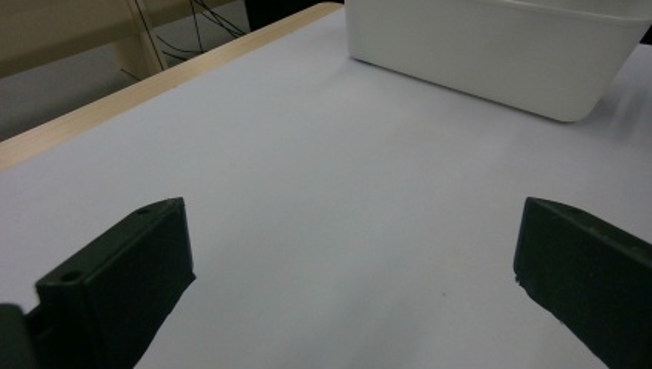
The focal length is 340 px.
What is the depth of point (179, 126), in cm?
32.7
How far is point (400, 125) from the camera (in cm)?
32.1
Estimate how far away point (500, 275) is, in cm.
20.6
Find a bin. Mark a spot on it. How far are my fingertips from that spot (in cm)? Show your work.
Where the fingertips would meet: pixel (354, 206), depth ≈ 11.4 cm
Bin: pixel (492, 53), depth ≈ 30.7 cm
Forward = object depth - fingertip depth = 30.7 - 11.4 = 19.3 cm
Right of the fingertips ≈ 14.5 cm
Down from the fingertips ≈ -12.9 cm
Distance = sqrt(forward^2 + right^2 + down^2) = sqrt(19.3^2 + 14.5^2 + (-12.9)^2) = 27.4 cm
